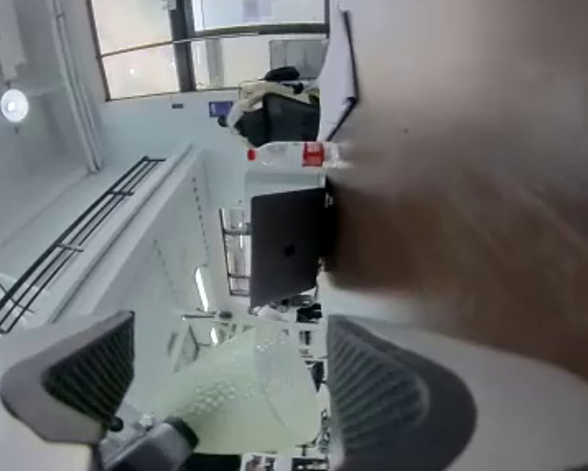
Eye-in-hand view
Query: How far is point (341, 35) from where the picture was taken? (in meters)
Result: Approximately 0.42 m.
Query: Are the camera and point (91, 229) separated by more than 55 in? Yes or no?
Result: Yes.
